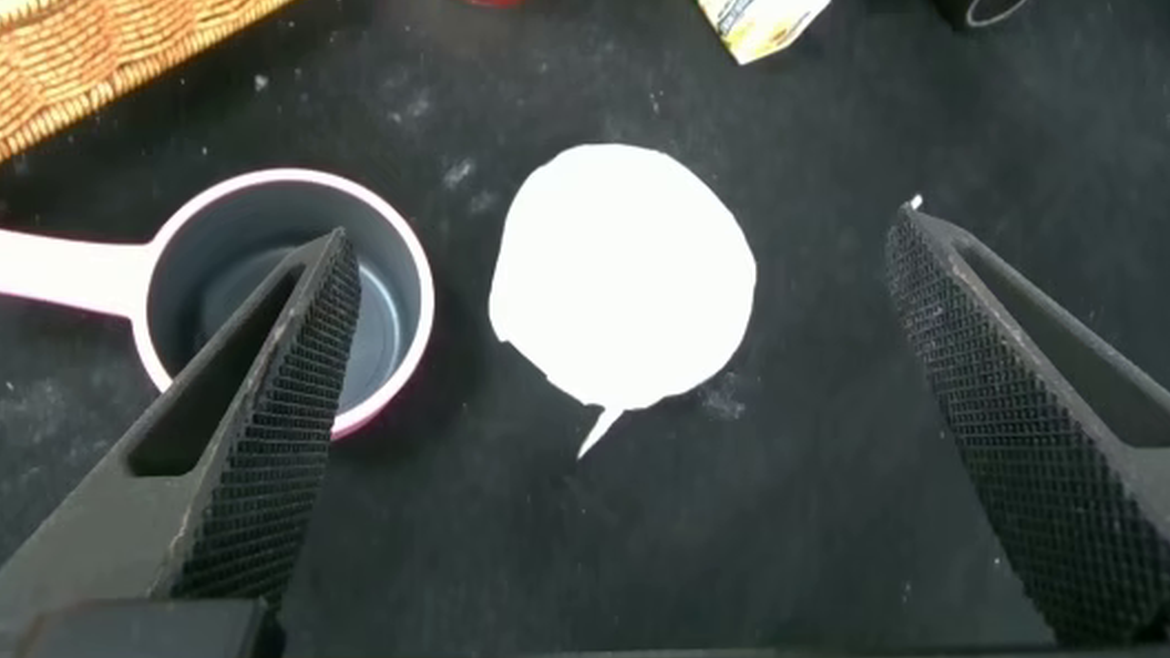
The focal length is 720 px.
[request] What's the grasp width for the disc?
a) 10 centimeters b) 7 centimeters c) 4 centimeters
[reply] a)
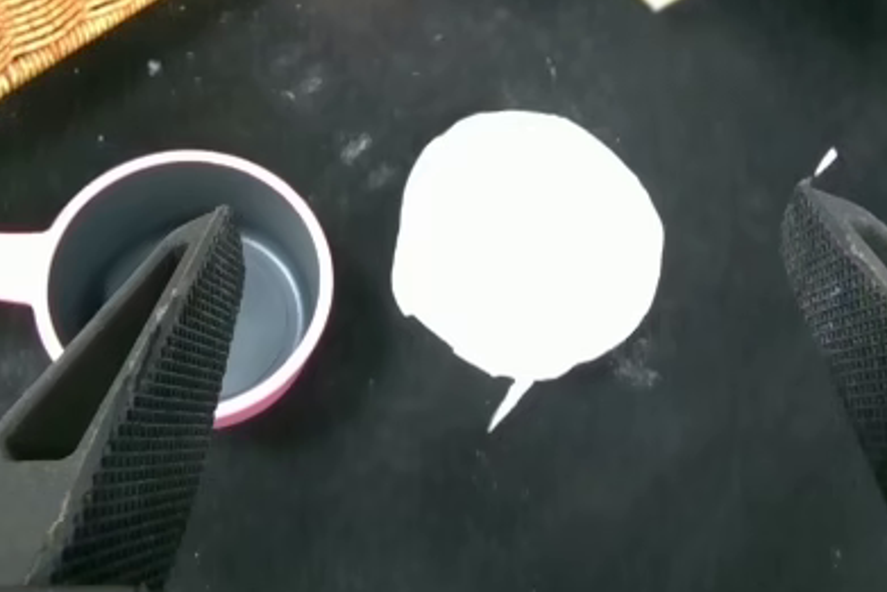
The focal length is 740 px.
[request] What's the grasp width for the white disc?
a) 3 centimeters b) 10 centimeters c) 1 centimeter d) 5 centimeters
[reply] b)
